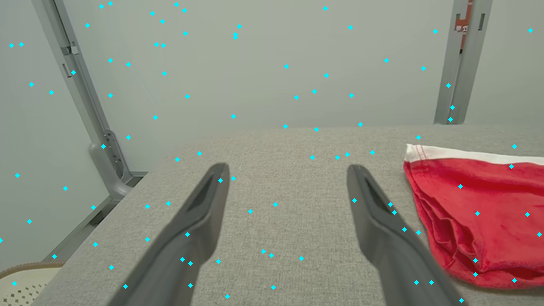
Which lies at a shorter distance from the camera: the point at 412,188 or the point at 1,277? The point at 412,188
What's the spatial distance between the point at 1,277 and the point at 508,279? 79.4cm
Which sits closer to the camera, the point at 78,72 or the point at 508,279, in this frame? The point at 508,279
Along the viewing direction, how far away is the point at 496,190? 28.0cm
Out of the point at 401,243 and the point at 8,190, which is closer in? The point at 401,243
